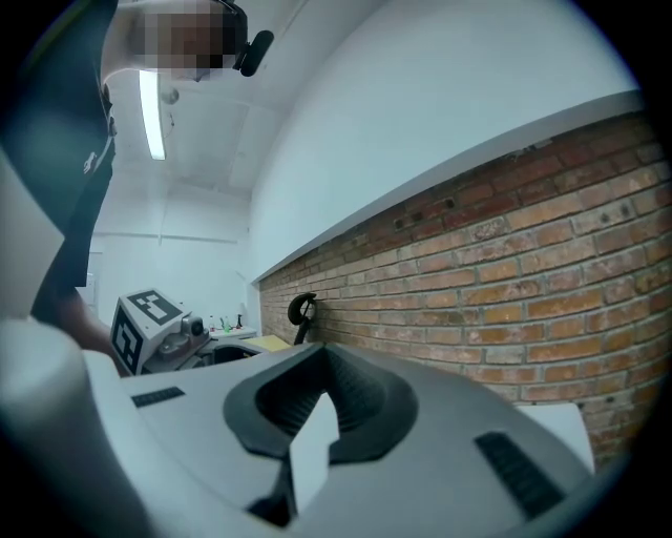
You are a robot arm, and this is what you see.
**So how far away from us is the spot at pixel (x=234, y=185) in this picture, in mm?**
Roughly 2227 mm.

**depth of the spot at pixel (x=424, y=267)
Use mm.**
478 mm or so.

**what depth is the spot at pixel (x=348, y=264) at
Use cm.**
It's roughly 77.0 cm from the lens.

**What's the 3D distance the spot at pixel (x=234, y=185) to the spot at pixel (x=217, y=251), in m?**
roughly 1.170 m

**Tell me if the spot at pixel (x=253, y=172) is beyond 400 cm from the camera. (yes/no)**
no

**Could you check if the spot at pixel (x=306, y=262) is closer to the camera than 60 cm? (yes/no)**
no

